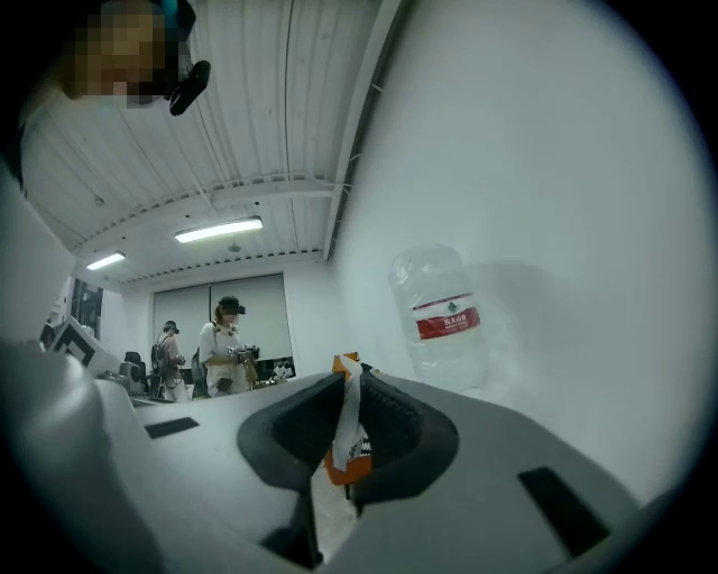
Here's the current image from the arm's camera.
which farther the surface at (x=322, y=352) vs the surface at (x=324, y=169): The surface at (x=322, y=352)
the surface at (x=305, y=316) depth estimate: 10 ft
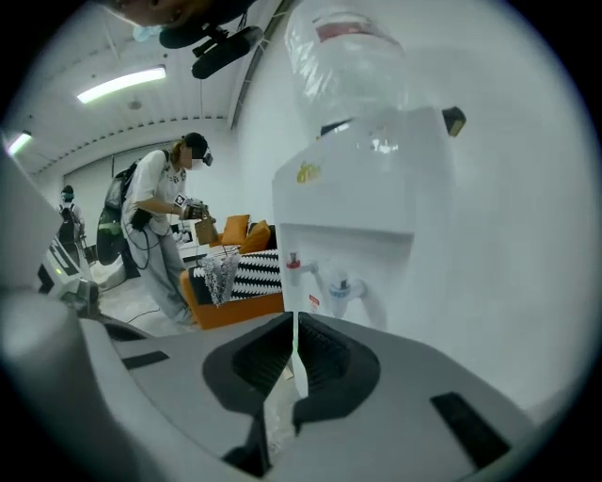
which farther the surface at (x=181, y=249) vs the surface at (x=358, y=132): The surface at (x=181, y=249)
the surface at (x=229, y=249) depth estimate: 5 ft
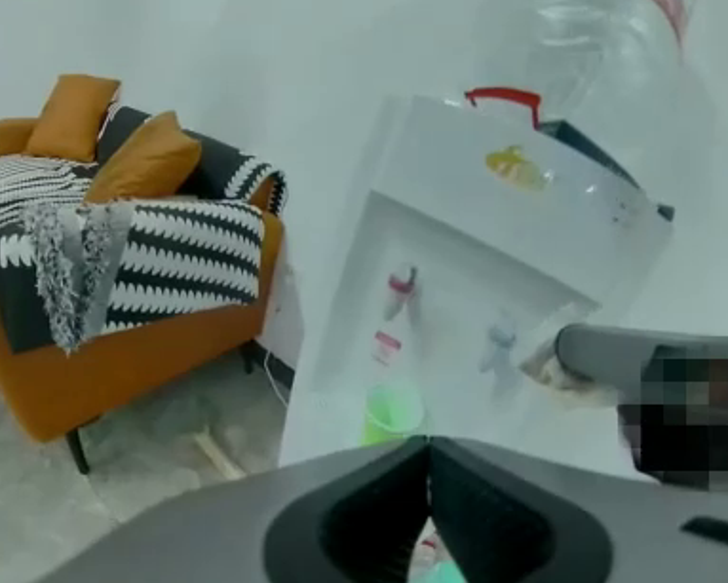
which farther the surface at (x=601, y=247) vs the surface at (x=662, y=356): The surface at (x=601, y=247)
the surface at (x=270, y=75) depth estimate: 2 ft
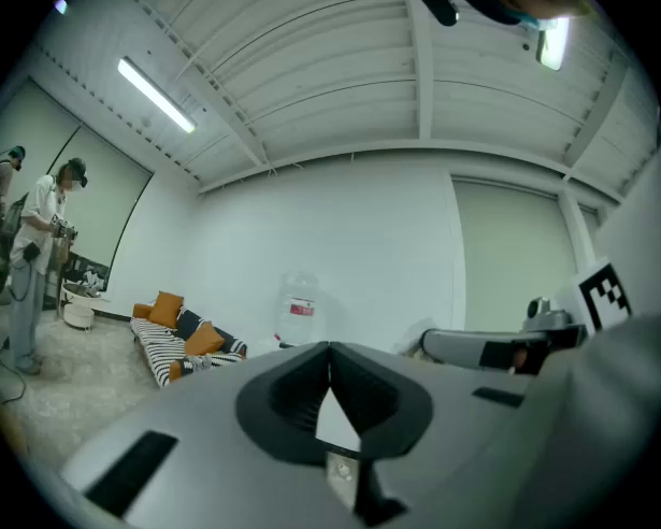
which farther the surface at (x=353, y=337) vs the surface at (x=382, y=231): The surface at (x=382, y=231)
the surface at (x=186, y=217) depth estimate: 8 ft
